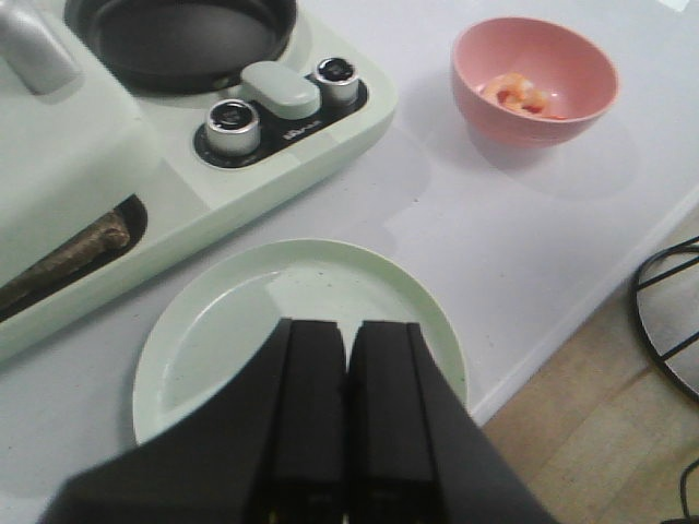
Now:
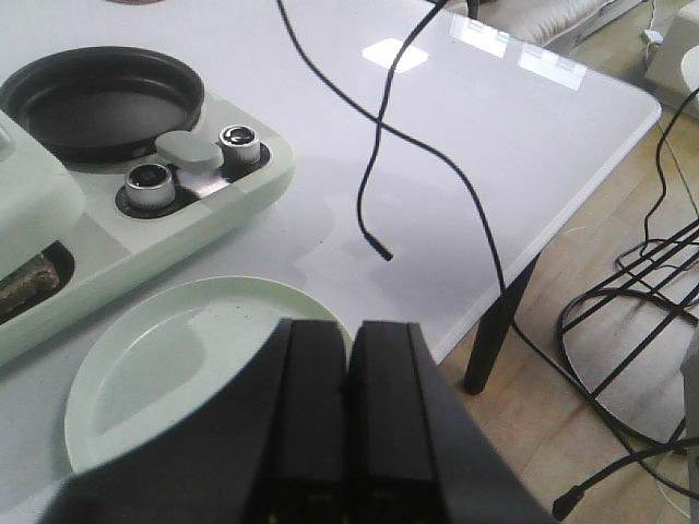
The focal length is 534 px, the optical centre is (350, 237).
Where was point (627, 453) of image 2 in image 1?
[692, 420]
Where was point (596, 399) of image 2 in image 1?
[666, 362]
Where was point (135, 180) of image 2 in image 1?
[217, 121]
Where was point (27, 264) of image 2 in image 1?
[97, 222]
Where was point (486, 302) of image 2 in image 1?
[608, 293]
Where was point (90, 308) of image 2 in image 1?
[163, 266]
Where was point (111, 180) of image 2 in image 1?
[190, 116]
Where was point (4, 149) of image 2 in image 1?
[72, 81]
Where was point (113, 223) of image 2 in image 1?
[190, 170]
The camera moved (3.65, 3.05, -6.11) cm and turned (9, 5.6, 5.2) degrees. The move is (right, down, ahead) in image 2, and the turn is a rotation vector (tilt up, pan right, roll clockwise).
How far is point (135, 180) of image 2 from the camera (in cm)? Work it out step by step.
Same point in image 1: (217, 121)
Lens distortion: small
Corrected for the turn = (217, 121) rotated by (-9, -5.6, -5.2) degrees = (157, 219)
Shift in y = 219 - 180 = 39 px
Pixels from centre = 219 - 237 = -18 px
Depth = (focal length * move down - pixels from centre * move ahead) / shift = (534 * 3.05 - (-18) * (-6.11)) / 39 = (1628.7 - 109.98) / 39 = 1518.72 / 39 = 38.9 cm
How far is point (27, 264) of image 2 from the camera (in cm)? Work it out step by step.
Same point in image 1: (97, 222)
Lens distortion: small
Corrected for the turn = (97, 222) rotated by (-9, -5.6, -5.2) degrees = (30, 335)
Shift in y = 335 - 264 = 71 px
Pixels from centre = 335 - 237 = 98 px
Depth = (focal length * move down - pixels from centre * move ahead) / shift = (534 * 3.05 - 98 * (-6.11)) / 71 = (1628.7 - (-598.78)) / 71 = 2227.48 / 71 = 31.4 cm
